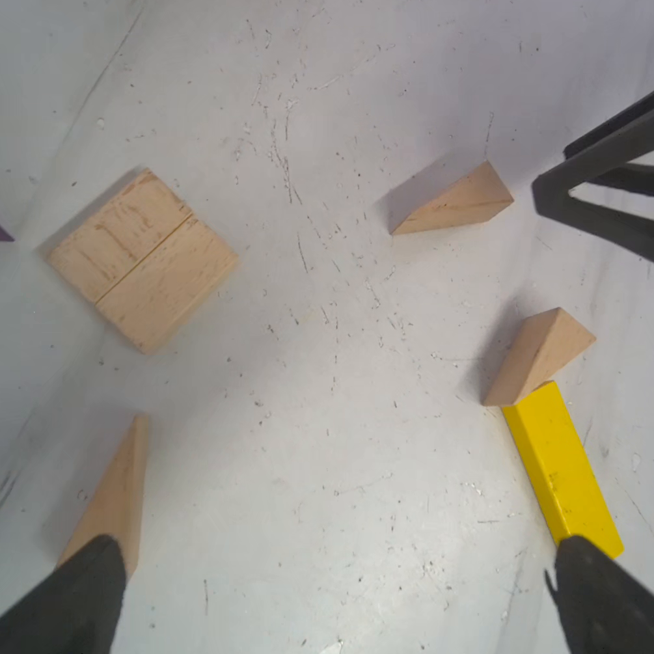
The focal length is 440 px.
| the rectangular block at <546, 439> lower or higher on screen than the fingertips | higher |
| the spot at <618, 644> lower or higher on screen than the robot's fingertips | lower |
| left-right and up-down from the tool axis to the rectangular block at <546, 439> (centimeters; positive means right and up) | [11, -7] |
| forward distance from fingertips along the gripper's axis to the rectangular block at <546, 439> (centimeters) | 12 |
